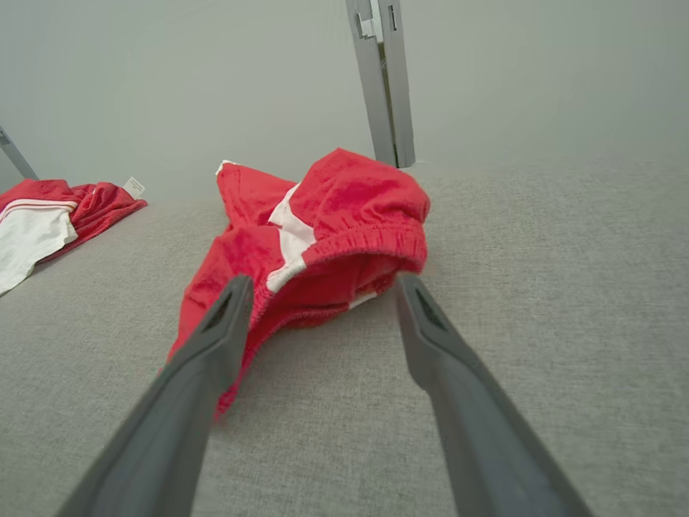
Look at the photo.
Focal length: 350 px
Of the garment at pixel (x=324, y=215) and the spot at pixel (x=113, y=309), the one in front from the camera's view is the garment at pixel (x=324, y=215).
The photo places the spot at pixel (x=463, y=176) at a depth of 35 centimeters.
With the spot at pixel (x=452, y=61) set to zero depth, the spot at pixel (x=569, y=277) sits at -36 centimeters.
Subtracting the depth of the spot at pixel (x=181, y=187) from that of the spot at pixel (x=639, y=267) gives -64 centimeters.
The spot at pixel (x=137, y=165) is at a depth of 83 centimeters.
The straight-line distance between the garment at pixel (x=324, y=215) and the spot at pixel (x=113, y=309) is 23 centimeters.
